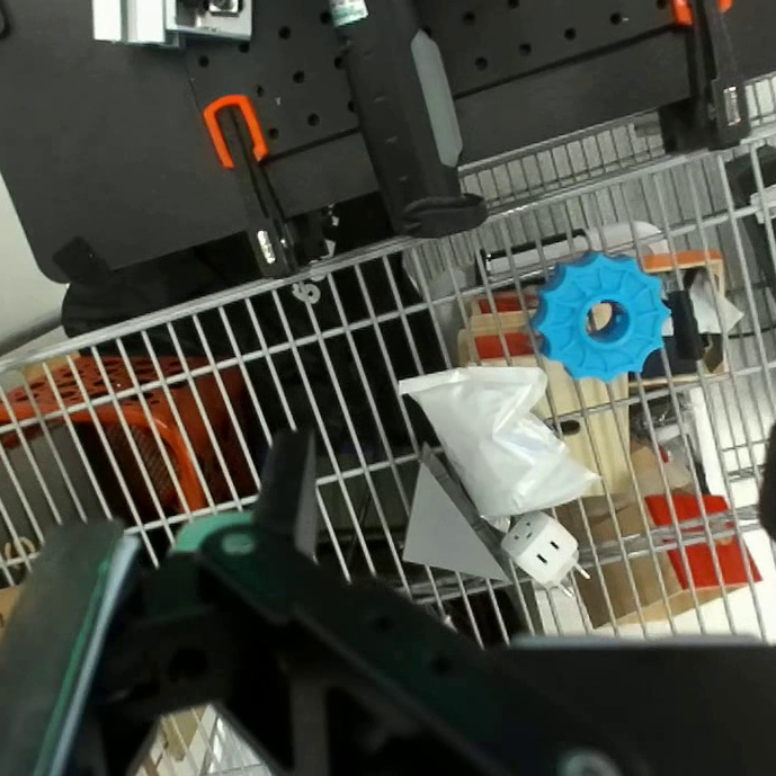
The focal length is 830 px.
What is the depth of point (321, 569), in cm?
11.0
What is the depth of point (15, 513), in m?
0.782
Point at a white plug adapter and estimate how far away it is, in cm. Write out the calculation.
Position in the image: (541, 546)
Opposite edges: (514, 522), (568, 573)
Span in pixels = √((568 − 514)² + (573 − 522)²) = 74 px
True span ≈ 5.3 cm
Distance = focal length × true span ÷ span in pixels = 830 × 5.3 ÷ 74 = 59.4 cm
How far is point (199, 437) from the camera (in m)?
0.801
